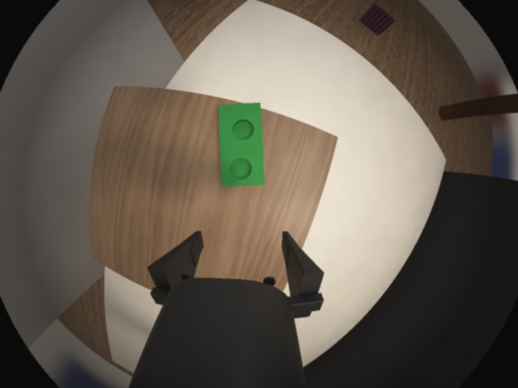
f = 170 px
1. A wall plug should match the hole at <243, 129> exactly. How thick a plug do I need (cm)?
About 2.7 centimeters
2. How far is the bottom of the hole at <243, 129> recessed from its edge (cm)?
About 0.8 centimeters
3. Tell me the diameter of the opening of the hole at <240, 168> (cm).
About 2.7 centimeters
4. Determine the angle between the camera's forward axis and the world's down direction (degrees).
About 9 degrees
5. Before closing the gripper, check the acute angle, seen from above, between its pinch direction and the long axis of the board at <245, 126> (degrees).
About 88 degrees
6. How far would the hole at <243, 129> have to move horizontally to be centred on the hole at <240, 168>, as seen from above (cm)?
About 5.1 centimeters
